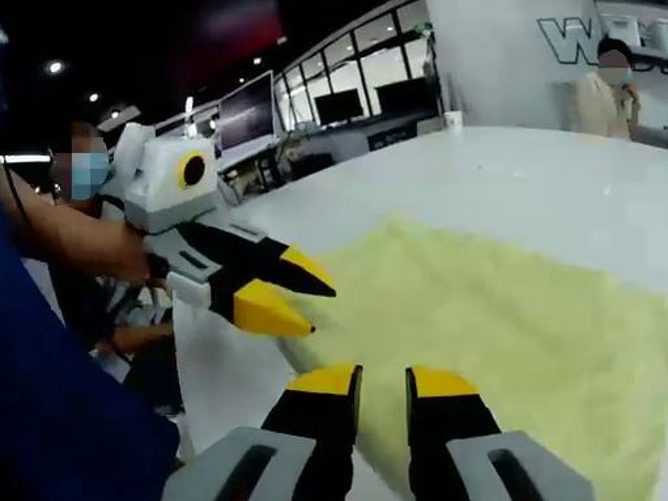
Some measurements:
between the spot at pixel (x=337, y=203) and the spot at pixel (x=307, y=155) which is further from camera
The spot at pixel (x=307, y=155)
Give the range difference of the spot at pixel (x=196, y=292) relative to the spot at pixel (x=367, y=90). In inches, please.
Roughly -147.2 inches
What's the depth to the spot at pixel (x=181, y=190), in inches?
Roughly 7.0 inches
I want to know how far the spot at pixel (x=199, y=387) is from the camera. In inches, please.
Roughly 8.0 inches
